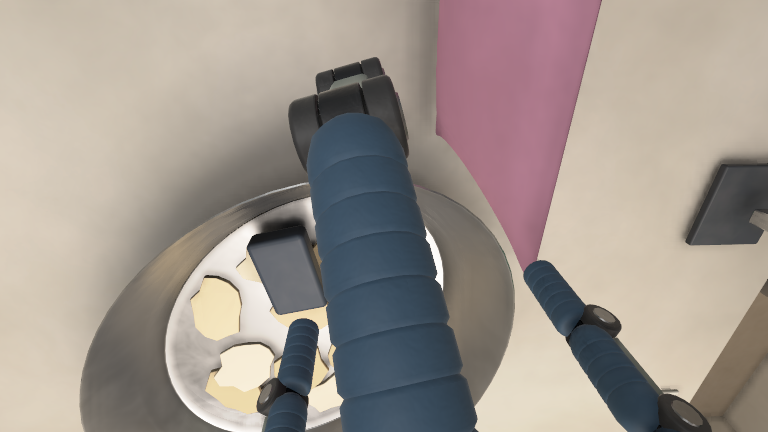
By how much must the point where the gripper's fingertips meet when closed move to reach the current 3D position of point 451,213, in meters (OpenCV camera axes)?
(0.069, -0.016, 0.249)

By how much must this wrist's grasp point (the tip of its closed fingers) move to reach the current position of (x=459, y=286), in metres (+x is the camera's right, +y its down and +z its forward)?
(0.103, 0.091, 0.370)

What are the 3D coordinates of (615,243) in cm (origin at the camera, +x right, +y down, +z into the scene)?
(36.2, 4.3, 57.9)

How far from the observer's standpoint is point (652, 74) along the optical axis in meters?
0.458

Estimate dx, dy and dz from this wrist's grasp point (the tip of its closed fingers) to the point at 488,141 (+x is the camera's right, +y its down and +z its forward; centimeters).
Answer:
(5.6, -5.9, 5.4)

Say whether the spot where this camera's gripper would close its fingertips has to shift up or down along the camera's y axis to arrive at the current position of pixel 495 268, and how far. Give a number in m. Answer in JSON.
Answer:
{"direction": "down", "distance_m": 0.051}

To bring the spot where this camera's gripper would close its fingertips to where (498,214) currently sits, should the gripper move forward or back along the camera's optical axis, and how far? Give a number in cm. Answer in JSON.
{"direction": "forward", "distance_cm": 6.5}

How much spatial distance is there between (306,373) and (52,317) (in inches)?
25.79

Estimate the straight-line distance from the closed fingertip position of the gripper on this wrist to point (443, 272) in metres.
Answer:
0.417

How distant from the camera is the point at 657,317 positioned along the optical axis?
662 millimetres

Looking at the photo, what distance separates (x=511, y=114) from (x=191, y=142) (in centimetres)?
41.3

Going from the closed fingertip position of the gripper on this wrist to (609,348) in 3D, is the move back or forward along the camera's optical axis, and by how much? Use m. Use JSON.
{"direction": "back", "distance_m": 0.040}

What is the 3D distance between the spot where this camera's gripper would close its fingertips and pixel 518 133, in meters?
0.087

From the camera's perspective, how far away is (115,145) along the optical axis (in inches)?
18.28

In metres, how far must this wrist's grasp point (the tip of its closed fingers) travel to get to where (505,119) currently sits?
0.094

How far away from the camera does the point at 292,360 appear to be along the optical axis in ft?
0.552

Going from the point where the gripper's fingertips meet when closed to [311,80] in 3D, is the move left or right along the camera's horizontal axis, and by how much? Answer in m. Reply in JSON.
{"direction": "left", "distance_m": 0.095}

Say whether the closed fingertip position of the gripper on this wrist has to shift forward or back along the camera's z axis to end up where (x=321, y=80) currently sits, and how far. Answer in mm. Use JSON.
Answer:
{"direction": "back", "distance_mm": 79}

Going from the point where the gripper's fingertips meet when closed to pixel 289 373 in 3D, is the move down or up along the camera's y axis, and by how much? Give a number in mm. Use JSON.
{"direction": "down", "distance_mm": 56}

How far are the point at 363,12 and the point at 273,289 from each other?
1.228ft
